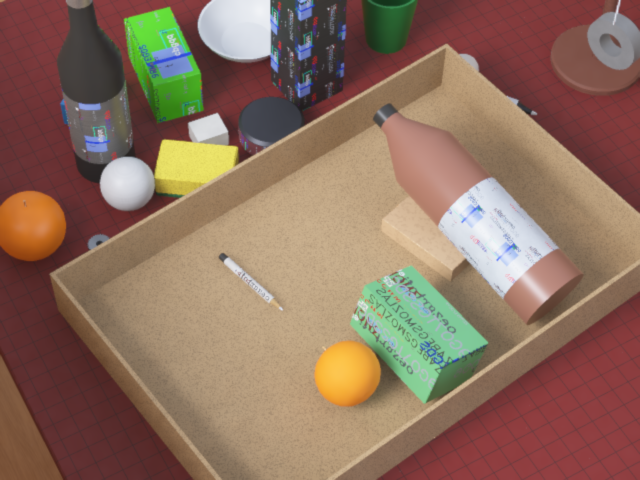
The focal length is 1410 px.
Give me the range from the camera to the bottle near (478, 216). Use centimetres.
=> 163cm
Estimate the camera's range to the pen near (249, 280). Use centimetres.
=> 169cm
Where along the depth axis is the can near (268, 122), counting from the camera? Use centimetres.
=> 180cm
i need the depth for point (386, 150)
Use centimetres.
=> 182cm
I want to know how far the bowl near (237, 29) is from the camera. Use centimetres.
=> 194cm
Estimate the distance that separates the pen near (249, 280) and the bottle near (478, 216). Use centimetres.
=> 28cm
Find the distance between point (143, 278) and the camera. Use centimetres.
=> 170cm
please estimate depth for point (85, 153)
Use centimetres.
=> 174cm
